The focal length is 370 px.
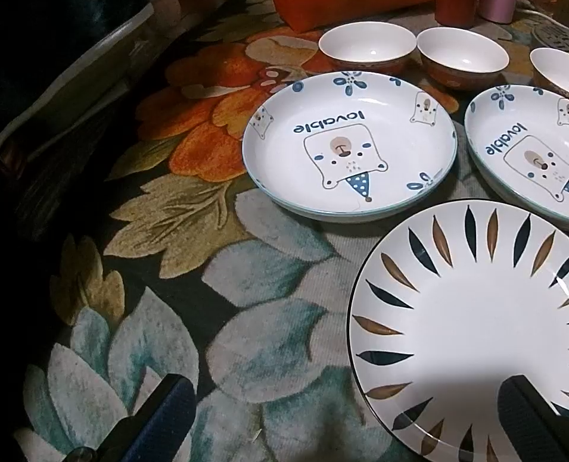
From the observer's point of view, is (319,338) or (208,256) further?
(208,256)

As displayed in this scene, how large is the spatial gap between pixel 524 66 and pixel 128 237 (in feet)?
1.736

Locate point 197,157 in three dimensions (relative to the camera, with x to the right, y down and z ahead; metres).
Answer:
(-0.093, -0.078, 0.375)

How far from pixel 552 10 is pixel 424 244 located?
67.8 centimetres

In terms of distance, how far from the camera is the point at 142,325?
0.281 meters

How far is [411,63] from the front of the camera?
0.413 metres

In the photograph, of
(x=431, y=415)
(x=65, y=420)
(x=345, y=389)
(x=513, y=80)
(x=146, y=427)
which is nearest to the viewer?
(x=146, y=427)

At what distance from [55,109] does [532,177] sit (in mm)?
581

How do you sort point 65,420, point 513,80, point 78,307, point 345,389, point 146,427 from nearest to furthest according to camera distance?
point 146,427 < point 345,389 < point 65,420 < point 78,307 < point 513,80

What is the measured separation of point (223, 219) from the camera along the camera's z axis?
1.062 feet

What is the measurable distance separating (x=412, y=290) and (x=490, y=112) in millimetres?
216

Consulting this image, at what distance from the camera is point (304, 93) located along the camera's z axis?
36.0cm

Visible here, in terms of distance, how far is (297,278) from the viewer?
279mm

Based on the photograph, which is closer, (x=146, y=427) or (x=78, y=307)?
(x=146, y=427)

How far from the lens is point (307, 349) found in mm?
247

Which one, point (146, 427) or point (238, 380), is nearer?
point (146, 427)

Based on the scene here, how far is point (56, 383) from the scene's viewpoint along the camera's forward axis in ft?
0.876

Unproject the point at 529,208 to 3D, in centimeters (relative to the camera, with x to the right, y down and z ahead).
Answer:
(18.8, -2.3, 24.0)

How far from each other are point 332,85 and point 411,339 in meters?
0.263

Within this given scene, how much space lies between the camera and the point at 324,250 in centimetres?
28.7

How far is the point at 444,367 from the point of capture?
0.217 metres

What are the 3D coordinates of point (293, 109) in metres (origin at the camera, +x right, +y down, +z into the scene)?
(0.006, -0.123, 0.361)
